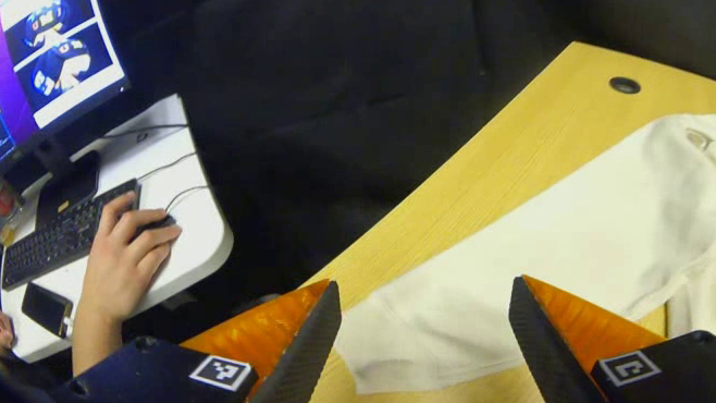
Find the real distance, not the image one, between the garment at pixel (715, 223) and the surface at (311, 56). A rough figure will do. Reply in plain English. -> Just about 29 inches.
What's the distance to the garment at pixel (715, 223) from the camera position? A rough figure will do. Reply in plain English. -> Approximately 7 inches.
What's the depth to the table at pixel (497, 147)? A rough figure will do. Reply in plain English. -> Estimated at 15 inches.
